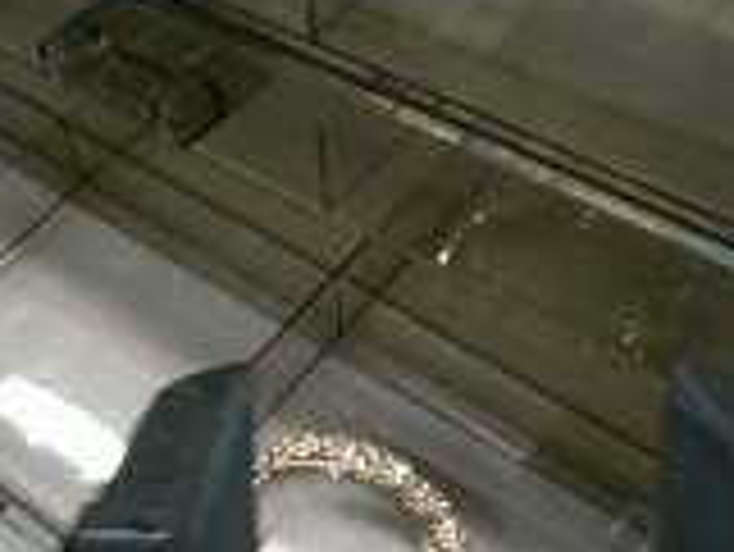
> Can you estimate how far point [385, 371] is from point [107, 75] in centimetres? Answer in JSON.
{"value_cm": 7.2}
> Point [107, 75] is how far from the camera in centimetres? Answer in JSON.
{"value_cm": 16.5}
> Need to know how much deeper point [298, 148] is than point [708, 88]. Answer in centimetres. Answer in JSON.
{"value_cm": 5.0}
